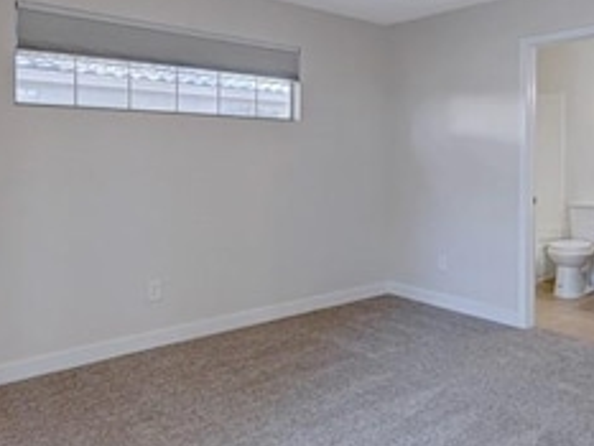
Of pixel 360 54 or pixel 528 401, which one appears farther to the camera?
pixel 360 54

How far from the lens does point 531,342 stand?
385cm

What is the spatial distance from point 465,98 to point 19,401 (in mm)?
3353

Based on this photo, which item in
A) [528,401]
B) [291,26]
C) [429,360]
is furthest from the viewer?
[291,26]

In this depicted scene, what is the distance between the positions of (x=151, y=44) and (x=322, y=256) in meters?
2.03

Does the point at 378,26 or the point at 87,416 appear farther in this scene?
the point at 378,26

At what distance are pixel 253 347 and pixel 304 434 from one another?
51.0 inches

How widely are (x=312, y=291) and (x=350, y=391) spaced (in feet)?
5.57

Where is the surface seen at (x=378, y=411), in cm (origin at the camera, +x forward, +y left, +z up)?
(303, -45, -90)

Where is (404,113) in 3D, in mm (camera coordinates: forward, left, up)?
(5077, -984, 968)

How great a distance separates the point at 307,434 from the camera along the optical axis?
2.88 m

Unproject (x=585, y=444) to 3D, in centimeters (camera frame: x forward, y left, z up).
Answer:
(250, -128, -96)

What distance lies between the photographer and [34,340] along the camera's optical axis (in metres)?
3.90

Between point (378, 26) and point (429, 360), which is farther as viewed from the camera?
point (378, 26)

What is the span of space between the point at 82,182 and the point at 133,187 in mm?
291

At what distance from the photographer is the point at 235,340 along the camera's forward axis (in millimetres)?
4322

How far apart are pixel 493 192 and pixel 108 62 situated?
108 inches

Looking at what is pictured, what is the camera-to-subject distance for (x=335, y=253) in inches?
199

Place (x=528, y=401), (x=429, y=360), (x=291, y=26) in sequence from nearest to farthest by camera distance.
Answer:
1. (x=528, y=401)
2. (x=429, y=360)
3. (x=291, y=26)

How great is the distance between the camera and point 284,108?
4.70 metres

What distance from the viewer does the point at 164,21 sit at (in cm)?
409

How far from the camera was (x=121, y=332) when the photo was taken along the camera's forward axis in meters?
4.16

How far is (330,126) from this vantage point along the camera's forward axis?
16.2 ft
